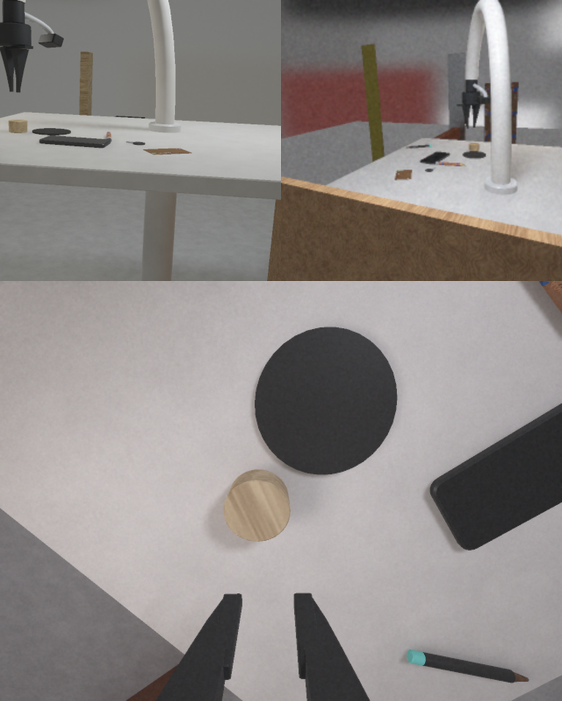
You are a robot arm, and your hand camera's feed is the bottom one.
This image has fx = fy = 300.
The lateral shift required before the jaws line up with the marker at (464,667) is 6.8 inches right.
According to the wrist camera, the phone sits relative to the claw's center line at 1.0 inches up.
The gripper is lined up with the cylinder once it moves 0.3 inches left and 0.7 inches up.
Measured left/right from the fingertips, the phone sits 6.5 inches right.
The gripper is lined up with the coaster once it moves 1.4 inches right and 3.2 inches up.
In the pointing direction, the distance still to close between the jaws and the marker at (464,667) is 3.5 inches.
From the hand camera's perspective, the marker at (464,667) is offset from the gripper centerline by 5.9 inches down.
